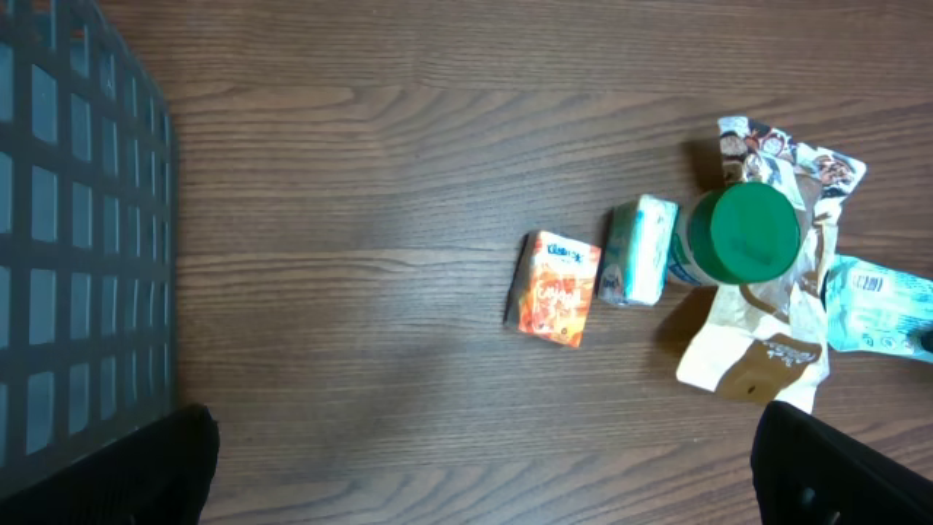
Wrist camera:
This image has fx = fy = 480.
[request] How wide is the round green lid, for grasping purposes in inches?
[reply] Just about 2.7 inches.
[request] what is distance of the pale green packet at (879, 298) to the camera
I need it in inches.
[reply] About 15.0 inches.
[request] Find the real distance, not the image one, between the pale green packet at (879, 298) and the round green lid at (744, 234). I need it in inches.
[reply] ~7.3 inches
